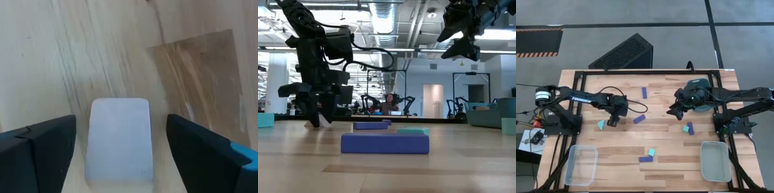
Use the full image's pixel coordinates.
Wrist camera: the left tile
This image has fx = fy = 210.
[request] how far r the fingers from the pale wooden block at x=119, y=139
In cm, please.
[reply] About 1.6 cm.
